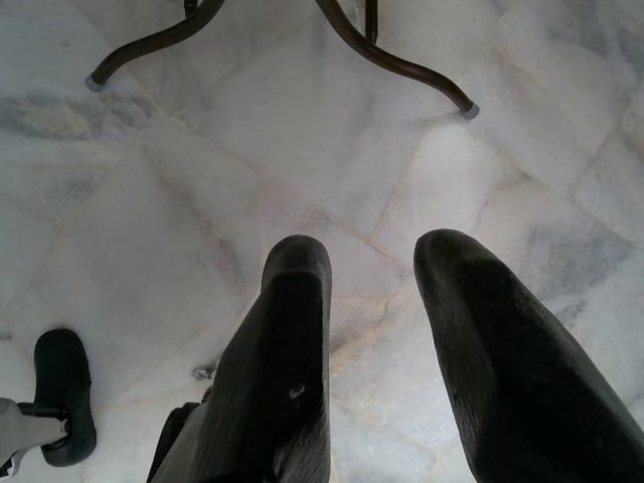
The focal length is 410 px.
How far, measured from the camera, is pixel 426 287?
0.093 meters

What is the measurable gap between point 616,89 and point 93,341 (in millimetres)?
989

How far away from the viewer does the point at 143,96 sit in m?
0.668

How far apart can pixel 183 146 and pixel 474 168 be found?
488mm

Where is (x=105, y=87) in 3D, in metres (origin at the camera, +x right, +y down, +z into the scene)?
(-0.359, -0.248, 0.667)

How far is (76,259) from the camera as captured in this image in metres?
0.638

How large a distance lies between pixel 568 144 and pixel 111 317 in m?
0.817

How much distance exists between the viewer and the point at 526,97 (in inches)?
27.88

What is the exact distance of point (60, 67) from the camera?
66.7 centimetres

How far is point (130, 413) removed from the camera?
62.4 cm

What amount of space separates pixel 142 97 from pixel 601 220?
80.6cm

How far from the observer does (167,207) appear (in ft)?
2.139

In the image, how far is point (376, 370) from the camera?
2.116 ft

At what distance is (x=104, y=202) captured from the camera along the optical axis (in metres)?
0.648

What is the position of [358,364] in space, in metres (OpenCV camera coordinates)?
(0.059, 0.204, 0.645)

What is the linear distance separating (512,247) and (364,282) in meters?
0.259

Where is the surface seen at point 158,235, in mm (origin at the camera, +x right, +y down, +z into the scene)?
(-262, -1, 647)

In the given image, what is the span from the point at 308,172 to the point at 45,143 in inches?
16.90
